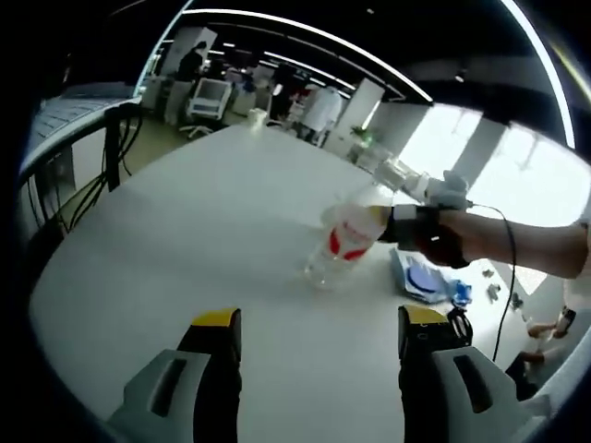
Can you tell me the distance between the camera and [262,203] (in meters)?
0.355

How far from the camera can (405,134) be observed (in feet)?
13.667

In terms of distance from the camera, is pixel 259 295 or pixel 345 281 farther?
pixel 345 281

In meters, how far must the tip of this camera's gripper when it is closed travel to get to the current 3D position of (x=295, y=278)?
0.132

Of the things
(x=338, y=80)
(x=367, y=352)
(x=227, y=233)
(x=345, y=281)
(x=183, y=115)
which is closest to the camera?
(x=367, y=352)

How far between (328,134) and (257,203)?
292.4 centimetres

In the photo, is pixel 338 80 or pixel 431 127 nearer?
pixel 431 127

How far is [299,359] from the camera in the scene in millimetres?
166

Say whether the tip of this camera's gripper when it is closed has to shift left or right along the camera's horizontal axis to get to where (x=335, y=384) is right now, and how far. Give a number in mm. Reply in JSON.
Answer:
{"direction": "right", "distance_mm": 25}

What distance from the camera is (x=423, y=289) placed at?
1.183ft

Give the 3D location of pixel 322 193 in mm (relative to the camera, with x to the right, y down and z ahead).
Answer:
(24, -90, 525)

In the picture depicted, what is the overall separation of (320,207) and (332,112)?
2326 mm

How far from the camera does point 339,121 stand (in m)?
4.867

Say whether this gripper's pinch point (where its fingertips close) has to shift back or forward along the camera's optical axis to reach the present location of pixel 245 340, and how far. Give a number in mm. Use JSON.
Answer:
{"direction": "forward", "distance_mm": 34}

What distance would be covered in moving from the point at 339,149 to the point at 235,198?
10.029ft

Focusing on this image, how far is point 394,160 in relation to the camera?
128.05 inches

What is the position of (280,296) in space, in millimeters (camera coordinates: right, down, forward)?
(-40, 83, 220)

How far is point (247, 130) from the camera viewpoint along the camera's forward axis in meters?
0.720

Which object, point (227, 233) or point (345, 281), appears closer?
point (227, 233)

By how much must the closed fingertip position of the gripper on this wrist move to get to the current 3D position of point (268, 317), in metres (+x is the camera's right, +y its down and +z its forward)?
(-0.046, 0.047, 0.066)

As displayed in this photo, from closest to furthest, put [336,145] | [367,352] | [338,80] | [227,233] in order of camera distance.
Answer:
1. [367,352]
2. [227,233]
3. [336,145]
4. [338,80]

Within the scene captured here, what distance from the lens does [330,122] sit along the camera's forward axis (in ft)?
7.974

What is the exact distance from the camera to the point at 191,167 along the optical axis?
33.6cm

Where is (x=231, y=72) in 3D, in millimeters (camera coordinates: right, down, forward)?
(-1346, -2511, 2239)

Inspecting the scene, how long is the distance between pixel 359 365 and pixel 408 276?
25.0 centimetres

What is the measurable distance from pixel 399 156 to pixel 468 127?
6.600 feet

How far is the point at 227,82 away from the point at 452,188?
2.683 meters
